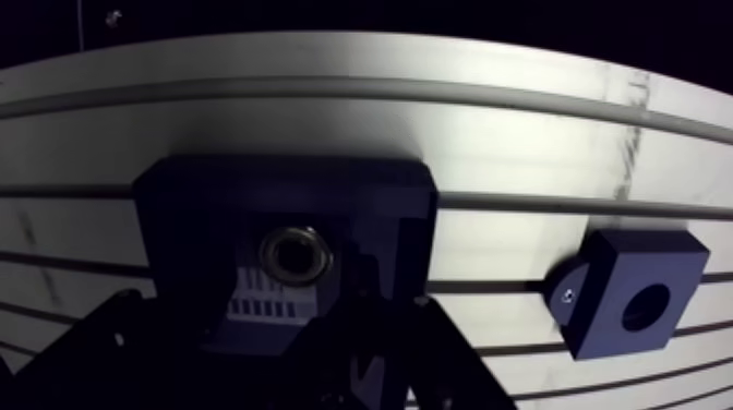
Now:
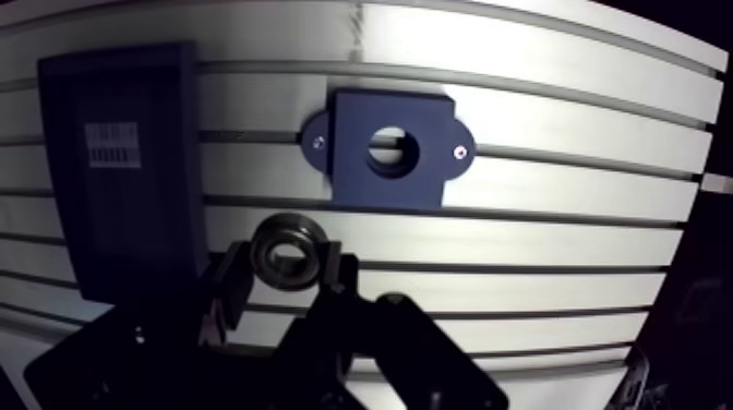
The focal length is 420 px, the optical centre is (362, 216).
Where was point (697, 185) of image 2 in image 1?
out of view
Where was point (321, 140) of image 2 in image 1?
[570, 292]
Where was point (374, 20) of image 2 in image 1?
[648, 150]
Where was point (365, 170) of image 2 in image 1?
[616, 326]
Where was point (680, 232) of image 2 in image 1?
out of view
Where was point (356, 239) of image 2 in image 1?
[564, 372]
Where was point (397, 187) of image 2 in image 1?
[636, 337]
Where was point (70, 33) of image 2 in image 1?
[177, 123]
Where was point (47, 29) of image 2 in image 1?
[130, 113]
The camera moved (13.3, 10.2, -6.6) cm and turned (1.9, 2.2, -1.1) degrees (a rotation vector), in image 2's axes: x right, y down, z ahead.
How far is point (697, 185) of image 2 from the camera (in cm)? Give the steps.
Same point in image 1: out of view, so can't triangulate
Depth by eye ≈ 30.1 cm
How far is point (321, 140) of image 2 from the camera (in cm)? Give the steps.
Same point in image 1: (570, 292)
Lens distortion: too large to triangulate
Depth by eye ≈ 27.5 cm
